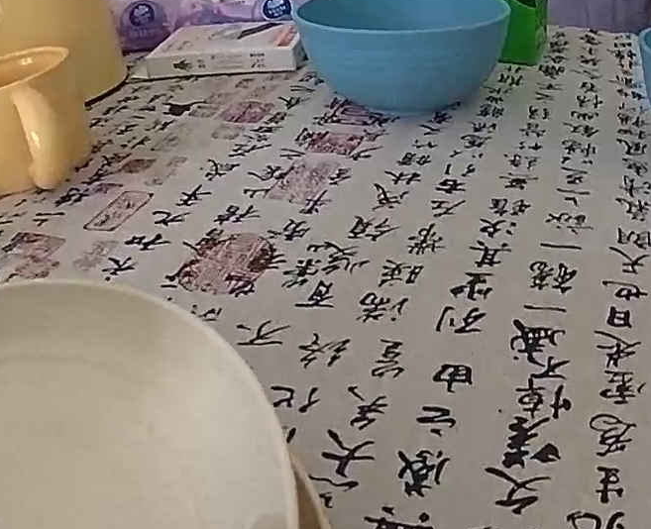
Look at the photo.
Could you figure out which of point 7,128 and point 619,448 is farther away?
Point 7,128 is more distant.
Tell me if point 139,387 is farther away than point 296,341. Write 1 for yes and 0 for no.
0
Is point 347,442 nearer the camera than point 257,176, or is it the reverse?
point 347,442
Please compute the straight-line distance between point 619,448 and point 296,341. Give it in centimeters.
Straight line: 13.5 cm.
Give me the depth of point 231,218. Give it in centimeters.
Looks like 39.2 cm.
